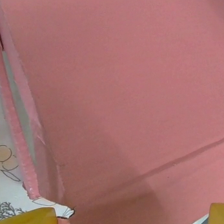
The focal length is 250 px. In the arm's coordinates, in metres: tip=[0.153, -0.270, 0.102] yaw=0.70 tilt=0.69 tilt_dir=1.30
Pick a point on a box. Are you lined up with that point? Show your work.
Box: pixel (144, 86)
Where the gripper would land if lowered straight down: (110, 203)
Gap right in the image ~ 0.029 m
Gap up in the image ~ 0.051 m
Image right, in the arm's axes = (cos(yaw), sin(yaw)) = (cos(0.70), sin(0.70)) = (0.765, 0.644)
Image up, in the arm's axes = (-sin(yaw), cos(yaw)) = (-0.644, 0.765)
Move = gap right * image right + gap up * image up = 0.029 * (0.765, 0.644) + 0.051 * (-0.644, 0.765) = (-0.011, 0.058) m
New position = tip + move = (0.153, -0.270) + (-0.011, 0.058) = (0.142, -0.212) m
Distance to move = sqrt((-0.011)**2 + 0.058**2) = 0.059 m
Lined up (within 0.02 m)? 0.059 >= 0.02, so no
